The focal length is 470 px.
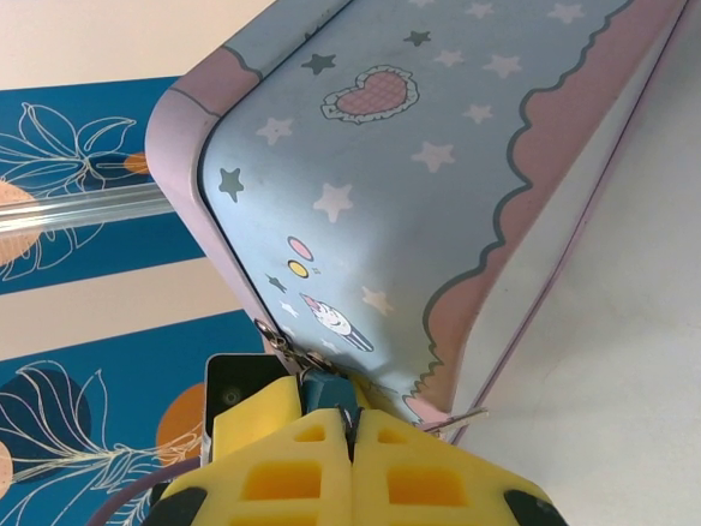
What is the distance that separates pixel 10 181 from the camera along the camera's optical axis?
2.355 ft

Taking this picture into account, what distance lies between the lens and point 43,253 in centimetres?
78.1

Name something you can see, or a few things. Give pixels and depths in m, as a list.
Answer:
- padlock [328, 393]: 0.123 m
- tin [447, 161]: 0.086 m

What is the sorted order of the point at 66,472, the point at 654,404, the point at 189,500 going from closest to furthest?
the point at 189,500, the point at 654,404, the point at 66,472

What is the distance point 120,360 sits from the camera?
2.410ft

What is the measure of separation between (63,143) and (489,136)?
75.0cm

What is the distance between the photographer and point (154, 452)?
69.4cm

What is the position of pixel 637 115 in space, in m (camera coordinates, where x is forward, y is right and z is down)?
(0.185, 0.113, -0.058)

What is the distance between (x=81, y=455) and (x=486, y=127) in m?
0.781

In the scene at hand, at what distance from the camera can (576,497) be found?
26.7 centimetres

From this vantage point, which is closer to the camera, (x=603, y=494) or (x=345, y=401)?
(x=345, y=401)

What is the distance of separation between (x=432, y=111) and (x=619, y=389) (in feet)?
0.630

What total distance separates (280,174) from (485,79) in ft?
0.152

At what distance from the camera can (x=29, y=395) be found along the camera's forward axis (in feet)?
2.272

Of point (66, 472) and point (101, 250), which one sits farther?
point (101, 250)

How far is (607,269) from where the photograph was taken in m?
0.215

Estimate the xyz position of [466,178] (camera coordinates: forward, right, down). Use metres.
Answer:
(0.085, 0.021, -0.015)

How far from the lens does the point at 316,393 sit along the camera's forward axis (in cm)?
12.4
